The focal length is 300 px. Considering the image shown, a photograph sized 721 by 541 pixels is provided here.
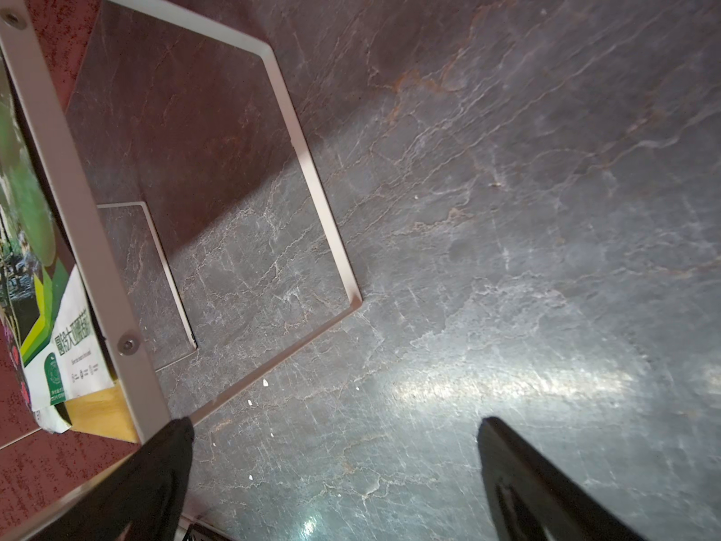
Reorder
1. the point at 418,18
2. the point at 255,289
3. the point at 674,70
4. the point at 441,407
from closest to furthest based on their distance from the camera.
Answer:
the point at 674,70, the point at 418,18, the point at 441,407, the point at 255,289

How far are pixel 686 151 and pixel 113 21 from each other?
529 millimetres

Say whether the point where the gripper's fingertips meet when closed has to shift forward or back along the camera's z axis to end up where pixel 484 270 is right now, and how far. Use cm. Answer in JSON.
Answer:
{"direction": "forward", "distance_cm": 9.5}

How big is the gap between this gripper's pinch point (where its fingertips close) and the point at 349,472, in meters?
0.238

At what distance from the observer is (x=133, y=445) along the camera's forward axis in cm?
64.7

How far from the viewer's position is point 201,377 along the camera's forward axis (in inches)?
16.03

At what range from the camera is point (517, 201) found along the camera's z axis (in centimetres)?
17.5

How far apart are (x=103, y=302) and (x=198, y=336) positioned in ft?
1.036

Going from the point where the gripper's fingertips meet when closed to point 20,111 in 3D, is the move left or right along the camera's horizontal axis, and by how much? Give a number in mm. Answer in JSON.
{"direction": "left", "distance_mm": 120}

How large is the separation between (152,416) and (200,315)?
0.293 meters

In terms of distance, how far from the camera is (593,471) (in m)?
0.188

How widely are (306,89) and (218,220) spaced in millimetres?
163

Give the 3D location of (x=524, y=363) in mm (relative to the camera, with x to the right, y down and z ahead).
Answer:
(96, 51, 192)

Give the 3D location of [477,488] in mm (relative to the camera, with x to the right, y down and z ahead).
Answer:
(81, 144, 228)

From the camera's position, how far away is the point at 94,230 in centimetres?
10.8

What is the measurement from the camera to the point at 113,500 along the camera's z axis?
0.060 meters

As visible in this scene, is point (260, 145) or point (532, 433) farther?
point (260, 145)

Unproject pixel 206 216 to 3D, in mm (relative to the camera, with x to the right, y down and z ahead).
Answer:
(-172, -57, 321)

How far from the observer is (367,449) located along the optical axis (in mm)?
275

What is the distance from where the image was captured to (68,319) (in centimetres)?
12.4

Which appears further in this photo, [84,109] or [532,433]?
[84,109]

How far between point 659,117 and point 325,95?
0.180 m

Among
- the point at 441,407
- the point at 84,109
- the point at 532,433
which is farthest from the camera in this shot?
the point at 84,109

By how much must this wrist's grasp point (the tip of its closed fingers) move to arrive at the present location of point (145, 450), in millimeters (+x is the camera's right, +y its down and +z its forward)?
(-46, -6, -23)

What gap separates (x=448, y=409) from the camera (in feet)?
0.739

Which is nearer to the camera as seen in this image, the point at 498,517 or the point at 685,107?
the point at 498,517

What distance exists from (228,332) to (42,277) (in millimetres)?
230
